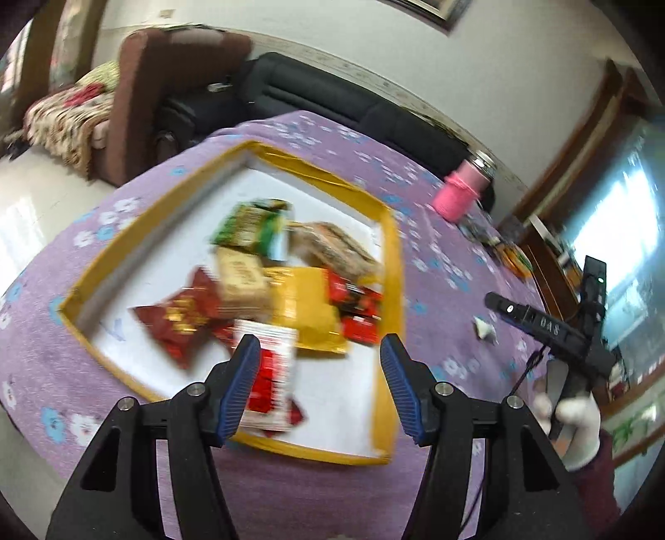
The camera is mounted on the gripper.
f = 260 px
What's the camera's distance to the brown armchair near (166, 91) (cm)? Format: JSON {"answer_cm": 86.8}
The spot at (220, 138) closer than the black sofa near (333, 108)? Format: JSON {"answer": true}
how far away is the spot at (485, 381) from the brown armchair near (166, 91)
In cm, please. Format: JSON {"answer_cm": 156.4}
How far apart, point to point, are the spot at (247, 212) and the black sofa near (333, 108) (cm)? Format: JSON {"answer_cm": 141.7}
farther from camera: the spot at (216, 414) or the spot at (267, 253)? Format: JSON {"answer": "spot at (267, 253)"}
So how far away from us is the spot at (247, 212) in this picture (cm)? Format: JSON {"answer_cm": 21.4}
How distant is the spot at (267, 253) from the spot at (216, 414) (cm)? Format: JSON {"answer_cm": 16.4}
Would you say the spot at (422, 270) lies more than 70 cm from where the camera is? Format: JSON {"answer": false}
